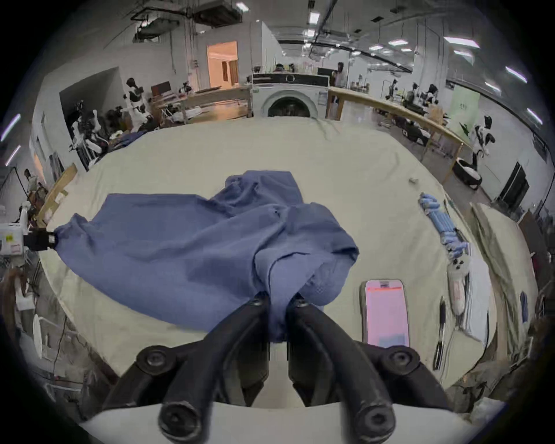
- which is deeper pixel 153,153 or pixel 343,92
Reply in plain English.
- Pixel 343,92 is the more distant one.
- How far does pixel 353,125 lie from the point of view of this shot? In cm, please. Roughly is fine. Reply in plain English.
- It's roughly 75 cm from the lens.
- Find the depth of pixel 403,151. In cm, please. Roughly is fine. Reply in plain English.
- 59 cm, roughly.
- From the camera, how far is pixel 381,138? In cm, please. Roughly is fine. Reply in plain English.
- It's about 66 cm away.
